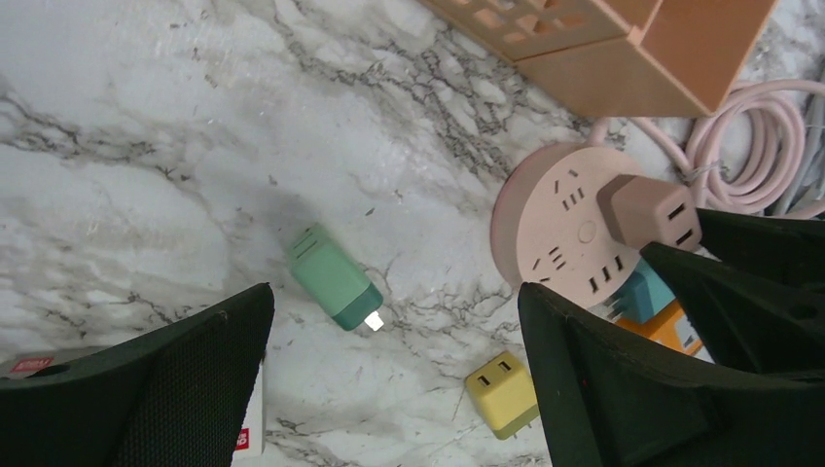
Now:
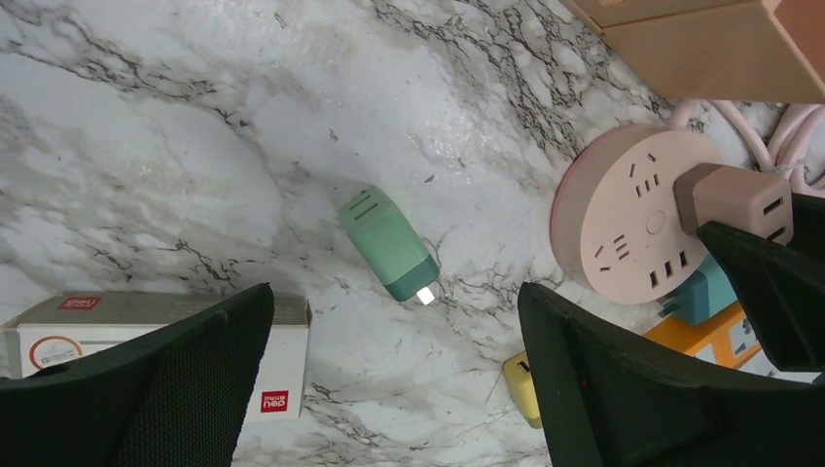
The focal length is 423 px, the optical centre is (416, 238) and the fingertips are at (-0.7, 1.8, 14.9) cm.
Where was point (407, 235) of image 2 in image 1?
[346, 267]
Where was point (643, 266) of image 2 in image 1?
[581, 273]
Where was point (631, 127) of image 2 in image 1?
[556, 146]
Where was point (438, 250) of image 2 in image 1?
[386, 277]
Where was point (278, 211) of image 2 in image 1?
[226, 256]
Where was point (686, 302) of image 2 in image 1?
[630, 303]
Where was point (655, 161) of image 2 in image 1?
[577, 177]
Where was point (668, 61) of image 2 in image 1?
[575, 86]
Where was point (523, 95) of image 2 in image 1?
[450, 127]
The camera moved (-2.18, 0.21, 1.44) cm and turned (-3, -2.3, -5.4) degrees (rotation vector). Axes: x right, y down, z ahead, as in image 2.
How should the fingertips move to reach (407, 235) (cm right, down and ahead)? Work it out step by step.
Same point in image 1: (346, 267)
Lens distortion: small
Without the rotation = (346, 267) rotated by (3, 2.3, 5.4) degrees = (362, 239)
Disparity in x = 362 - 407 = -45 px
Pixels from centre = 362 - 416 = -54 px
Depth = (focal length * move right - pixels from centre * move ahead) / disparity = (423 * (-2.18) - (-54) * 1.44) / (-45) = (-922.14 - (-77.76)) / (-45) = -844.38 / (-45) = 18.8 cm
Right of the camera = (x - centre x) * depth / focal length = (407 - 416) * 18.8 / 423 = -0.4 cm
Down from the camera = (y - centre y) * depth / focal length = (235 - 238) * 18.8 / 423 = -0.1 cm
From the fingertips = (right, down, depth) - fingertips = (-0.4, -0.1, 18.8) - (-0.7, 1.8, 14.9) = (0.3, -1.9, 3.9) cm
Between the fingers? no
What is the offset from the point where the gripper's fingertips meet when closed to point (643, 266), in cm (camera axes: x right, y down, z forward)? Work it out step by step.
Same point in image 1: (581, 273)
Lens distortion: small
Without the rotation = (581, 273) rotated by (3, 2.3, 5.4) degrees = (597, 268)
Disparity in x = 597 - 643 = -46 px
Pixels from centre = 597 - 416 = 181 px
Depth = (focal length * move right - pixels from centre * move ahead) / disparity = (423 * (-2.18) - 181 * 1.44) / (-46) = (-922.14 - 260.64) / (-46) = -1182.78 / (-46) = 25.7 cm
Right of the camera = (x - centre x) * depth / focal length = (643 - 416) * 25.7 / 423 = 13.8 cm
Down from the camera = (y - centre y) * depth / focal length = (266 - 238) * 25.7 / 423 = 1.7 cm
From the fingertips = (right, down, depth) - fingertips = (13.8, 1.7, 25.7) - (-0.7, 1.8, 14.9) = (14.5, -0.1, 10.8) cm
Between the fingers? no
